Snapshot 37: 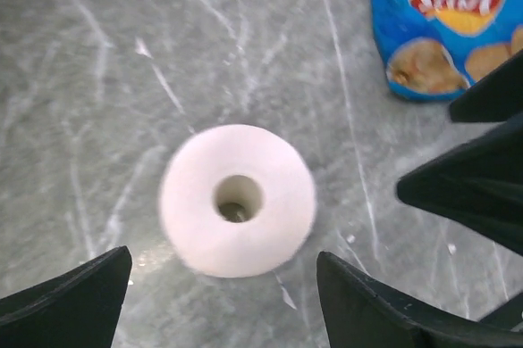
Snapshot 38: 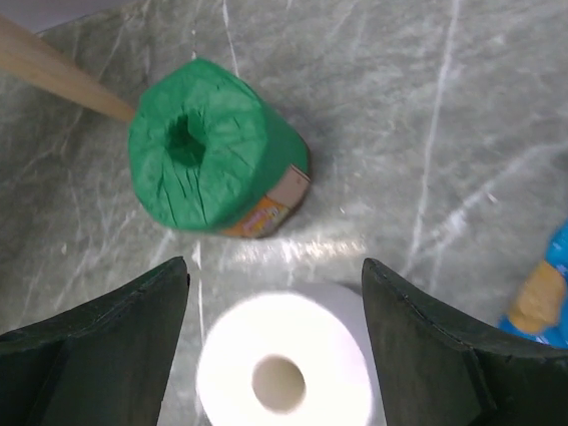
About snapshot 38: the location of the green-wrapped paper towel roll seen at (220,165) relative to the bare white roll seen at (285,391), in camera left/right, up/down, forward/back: 41 mm to the left, 141 mm up and 10 mm forward
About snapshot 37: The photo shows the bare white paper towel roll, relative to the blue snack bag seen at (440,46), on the left.
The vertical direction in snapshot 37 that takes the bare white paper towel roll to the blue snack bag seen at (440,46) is up.
